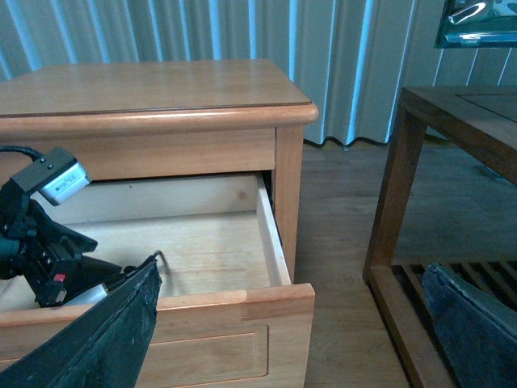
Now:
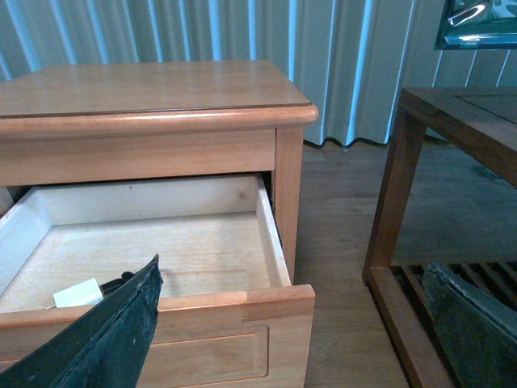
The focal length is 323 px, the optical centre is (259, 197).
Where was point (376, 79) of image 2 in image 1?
[377, 78]
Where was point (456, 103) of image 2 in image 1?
[456, 102]
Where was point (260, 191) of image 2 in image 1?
[260, 191]
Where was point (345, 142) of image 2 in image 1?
[345, 141]
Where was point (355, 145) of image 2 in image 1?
[356, 144]
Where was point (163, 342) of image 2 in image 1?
[163, 341]
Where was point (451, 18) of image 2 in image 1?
[451, 17]
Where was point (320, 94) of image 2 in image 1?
[320, 93]
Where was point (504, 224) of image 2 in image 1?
[505, 223]
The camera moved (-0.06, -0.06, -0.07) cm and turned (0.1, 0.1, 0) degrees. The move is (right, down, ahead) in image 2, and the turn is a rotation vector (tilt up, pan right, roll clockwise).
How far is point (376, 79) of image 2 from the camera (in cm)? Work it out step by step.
Match in image 1: (377, 78)
Lens distortion: small
Corrected for the turn = (377, 78) rotated by (-0.1, -0.1, 0) degrees = (376, 79)
Disparity in x = 376 - 376 = 0 px, too small to triangulate
Depth ≈ 146.1 cm
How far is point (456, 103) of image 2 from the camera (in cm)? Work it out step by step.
Match in image 1: (456, 102)
Lens distortion: small
Corrected for the turn = (456, 102) rotated by (-0.1, -0.1, 0) degrees = (455, 103)
Disparity in x = 455 - 456 = -1 px, too small to triangulate
Depth ≈ 48.5 cm
